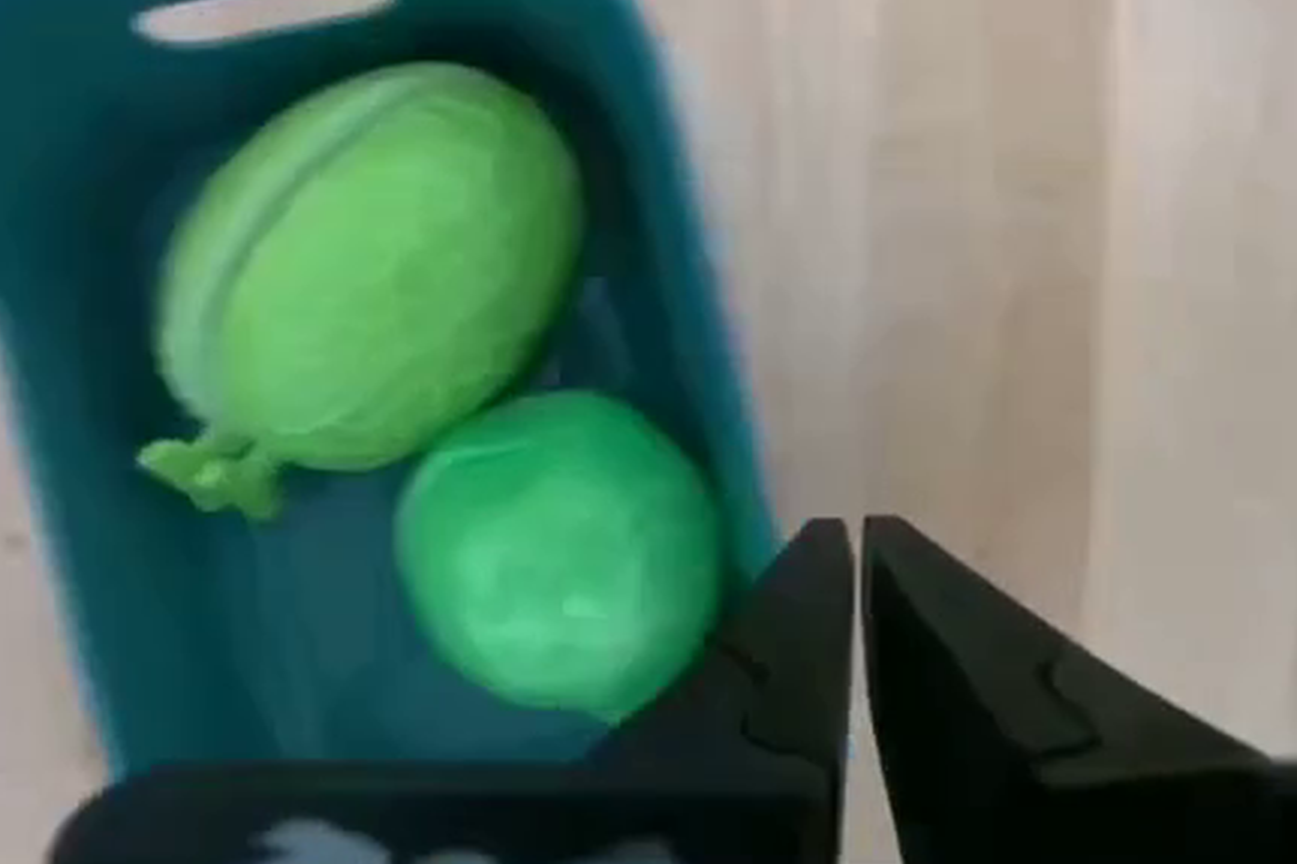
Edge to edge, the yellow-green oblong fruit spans 7 centimetres.
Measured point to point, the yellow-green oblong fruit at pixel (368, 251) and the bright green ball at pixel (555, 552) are 5 centimetres apart.
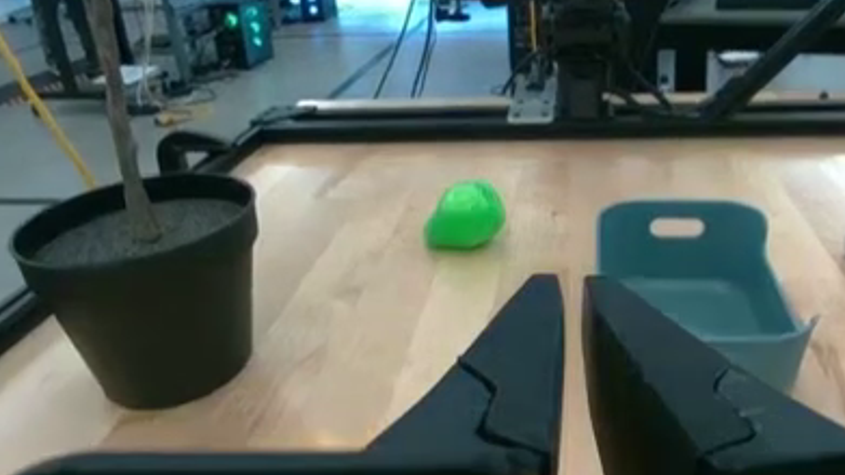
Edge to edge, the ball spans 5 centimetres.
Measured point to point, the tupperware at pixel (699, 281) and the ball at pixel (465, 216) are 17 centimetres apart.
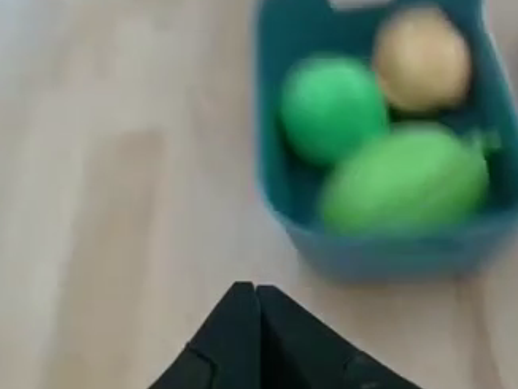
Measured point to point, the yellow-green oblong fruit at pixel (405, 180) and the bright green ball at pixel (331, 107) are 4 centimetres apart.
